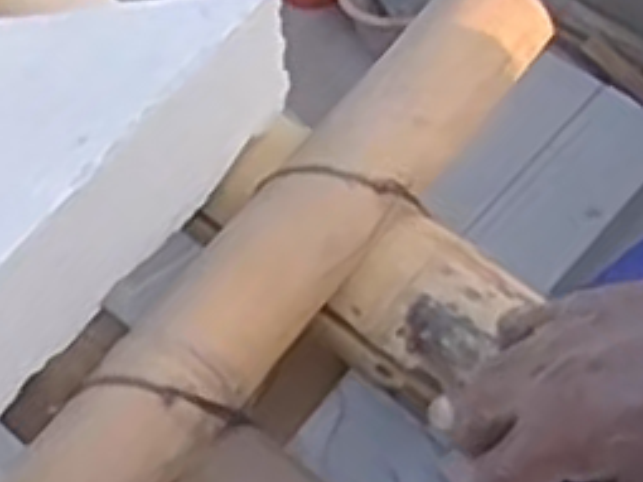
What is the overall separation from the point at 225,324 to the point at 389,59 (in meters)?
0.173

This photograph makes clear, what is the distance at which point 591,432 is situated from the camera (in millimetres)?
489

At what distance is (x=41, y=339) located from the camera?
2.210 feet

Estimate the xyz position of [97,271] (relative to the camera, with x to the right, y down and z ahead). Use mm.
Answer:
(-105, 14, 683)

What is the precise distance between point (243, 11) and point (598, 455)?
0.288m

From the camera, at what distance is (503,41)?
760mm

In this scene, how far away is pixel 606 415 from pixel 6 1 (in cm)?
47.6

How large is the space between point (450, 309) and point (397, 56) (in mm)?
138

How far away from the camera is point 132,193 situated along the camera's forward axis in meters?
0.682

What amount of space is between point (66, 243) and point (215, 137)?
9.4cm

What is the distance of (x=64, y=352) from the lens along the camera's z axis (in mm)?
686

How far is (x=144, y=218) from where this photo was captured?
695mm

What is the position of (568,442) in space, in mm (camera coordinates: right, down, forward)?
(84, 68, 494)

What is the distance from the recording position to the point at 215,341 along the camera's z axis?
666mm

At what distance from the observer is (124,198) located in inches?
26.72

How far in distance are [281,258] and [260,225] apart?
22 mm

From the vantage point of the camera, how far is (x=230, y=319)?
672 mm

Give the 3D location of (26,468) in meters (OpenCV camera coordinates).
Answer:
(-0.129, 0.099, 0.637)
